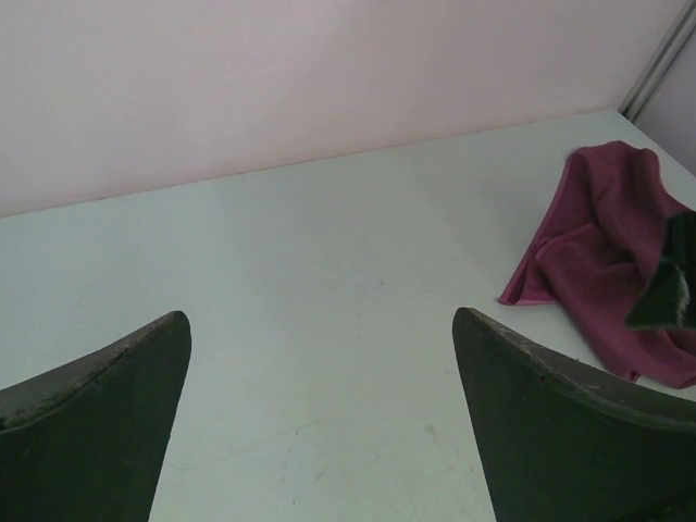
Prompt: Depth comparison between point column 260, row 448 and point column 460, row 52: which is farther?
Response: Point column 460, row 52

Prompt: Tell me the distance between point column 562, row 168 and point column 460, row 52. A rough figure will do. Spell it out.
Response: Two hundred fifty-three millimetres

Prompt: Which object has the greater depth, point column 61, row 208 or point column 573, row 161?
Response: Point column 573, row 161

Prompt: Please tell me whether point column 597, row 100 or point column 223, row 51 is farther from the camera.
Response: Point column 597, row 100

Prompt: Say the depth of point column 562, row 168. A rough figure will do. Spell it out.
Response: Seven hundred seventy millimetres

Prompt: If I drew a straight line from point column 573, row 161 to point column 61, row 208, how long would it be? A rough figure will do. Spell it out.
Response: Seven hundred seventy-two millimetres

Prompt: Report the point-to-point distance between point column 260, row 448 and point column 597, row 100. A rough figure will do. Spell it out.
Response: Eight hundred twenty-eight millimetres

